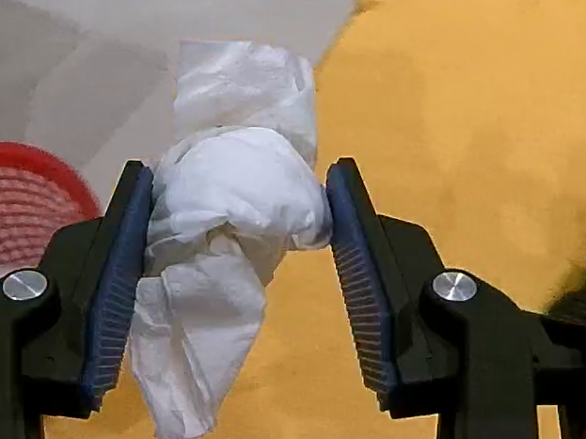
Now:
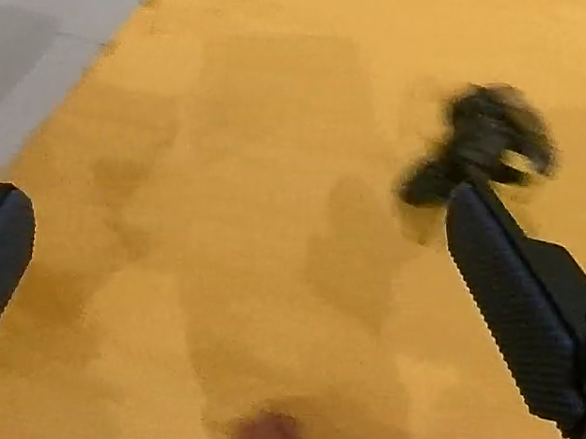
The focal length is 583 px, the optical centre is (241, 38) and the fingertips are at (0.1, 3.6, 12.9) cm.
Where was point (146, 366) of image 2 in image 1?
out of view
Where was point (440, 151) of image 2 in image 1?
[584, 279]
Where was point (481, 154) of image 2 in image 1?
out of view
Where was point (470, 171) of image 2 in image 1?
out of view
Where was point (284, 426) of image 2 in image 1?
out of view
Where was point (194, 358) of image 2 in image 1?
out of view
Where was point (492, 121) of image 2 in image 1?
out of view
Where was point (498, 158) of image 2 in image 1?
out of view
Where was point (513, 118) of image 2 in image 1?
out of view
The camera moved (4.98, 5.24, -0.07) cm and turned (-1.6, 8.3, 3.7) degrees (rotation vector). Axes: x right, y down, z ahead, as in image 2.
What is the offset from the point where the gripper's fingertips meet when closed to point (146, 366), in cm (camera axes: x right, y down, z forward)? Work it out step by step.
In image 1: out of view, so can't triangulate
Depth ≈ 21.8 cm
Right of the camera ≈ -4.1 cm
Down from the camera ≈ 14.0 cm
From the fingertips = (right, down, depth) - fingertips = (-4.1, 14.0, 21.8) - (0.1, 3.6, 12.9) = (-4.2, 10.4, 8.9) cm
Is that point where the fingertips would close? no
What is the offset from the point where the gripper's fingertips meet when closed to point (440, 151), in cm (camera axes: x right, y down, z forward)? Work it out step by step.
In image 1: (584, 279)
Lens distortion: too large to triangulate
Depth ≈ 27.3 cm
Right of the camera ≈ 9.9 cm
Down from the camera ≈ 5.6 cm
From the fingertips = (right, down, depth) - fingertips = (9.9, 5.6, 27.3) - (0.1, 3.6, 12.9) = (9.8, 2.0, 14.4) cm
Is that point where the fingertips would close? no
